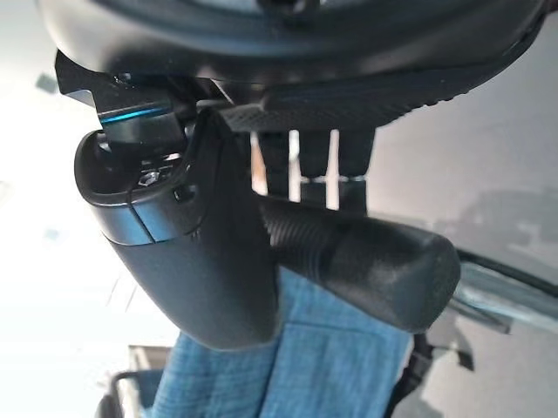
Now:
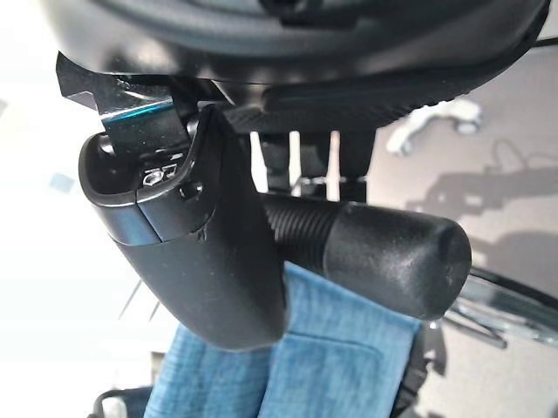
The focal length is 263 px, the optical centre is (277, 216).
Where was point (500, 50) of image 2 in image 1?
on the gripper
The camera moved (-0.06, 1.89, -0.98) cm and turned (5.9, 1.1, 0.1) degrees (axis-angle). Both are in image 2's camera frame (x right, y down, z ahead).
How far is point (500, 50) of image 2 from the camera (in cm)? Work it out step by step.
Match in image 1: it moves with the camera, so can't triangulate
Depth by eye ≈ 5.4 cm
